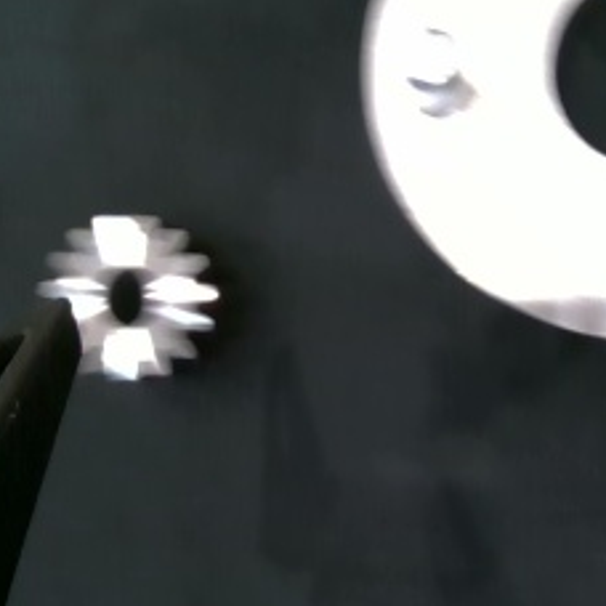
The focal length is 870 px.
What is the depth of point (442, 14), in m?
0.219
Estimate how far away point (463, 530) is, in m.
0.234
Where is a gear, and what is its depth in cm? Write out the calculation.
Location: (128, 248)
Opposite edges: (94, 225), (172, 364)
Size in the image = sqrt((172 - 94)^2 + (364 - 225)^2) = 159 px
True size: about 4.0 cm
Distance = focal length * true size / size in the image = 870 * 4.0 / 159 = 21.9 cm
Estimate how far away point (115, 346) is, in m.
0.219
